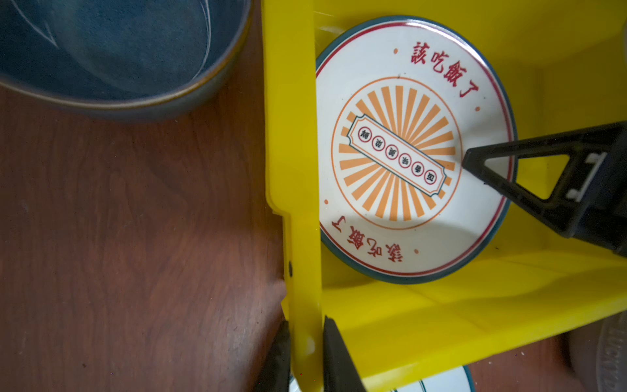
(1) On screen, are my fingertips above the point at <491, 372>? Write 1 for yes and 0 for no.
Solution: 1
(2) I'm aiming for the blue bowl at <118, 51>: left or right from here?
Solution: Left
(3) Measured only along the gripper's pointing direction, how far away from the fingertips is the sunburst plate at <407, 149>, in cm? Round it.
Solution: 14 centimeters
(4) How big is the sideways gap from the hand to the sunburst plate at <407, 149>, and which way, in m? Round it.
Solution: Right 0.09 meters
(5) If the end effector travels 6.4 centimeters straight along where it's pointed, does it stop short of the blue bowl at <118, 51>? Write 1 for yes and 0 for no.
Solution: 1
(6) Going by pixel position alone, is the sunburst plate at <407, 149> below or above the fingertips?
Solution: Above
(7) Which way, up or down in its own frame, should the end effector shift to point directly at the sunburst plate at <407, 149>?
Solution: Up
